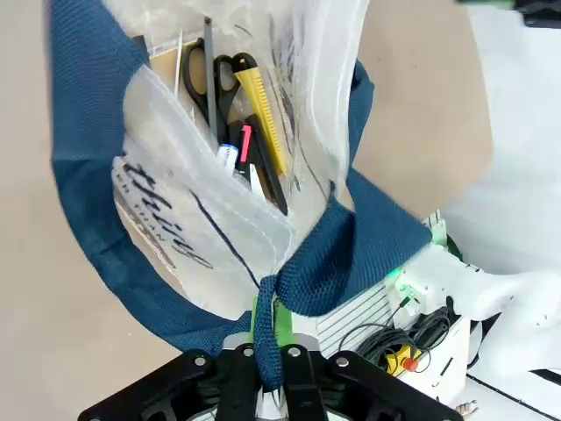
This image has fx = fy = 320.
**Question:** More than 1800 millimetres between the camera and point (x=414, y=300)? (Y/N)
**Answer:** N

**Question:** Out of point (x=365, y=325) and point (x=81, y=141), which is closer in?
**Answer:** Point (x=81, y=141)

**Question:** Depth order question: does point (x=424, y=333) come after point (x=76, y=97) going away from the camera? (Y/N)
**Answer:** Y

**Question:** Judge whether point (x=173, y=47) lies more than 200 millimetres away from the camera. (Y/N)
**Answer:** Y

